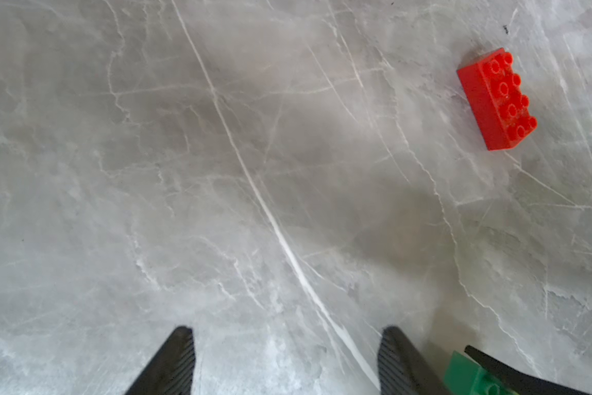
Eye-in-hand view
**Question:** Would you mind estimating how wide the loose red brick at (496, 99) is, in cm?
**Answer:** about 3.7 cm

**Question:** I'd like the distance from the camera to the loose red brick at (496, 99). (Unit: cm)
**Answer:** about 25.1 cm

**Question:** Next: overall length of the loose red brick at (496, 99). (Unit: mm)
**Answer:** about 65 mm

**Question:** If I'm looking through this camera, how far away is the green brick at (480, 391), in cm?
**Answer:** about 19.0 cm

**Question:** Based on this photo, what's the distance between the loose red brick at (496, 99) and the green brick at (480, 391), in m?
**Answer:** about 0.176 m

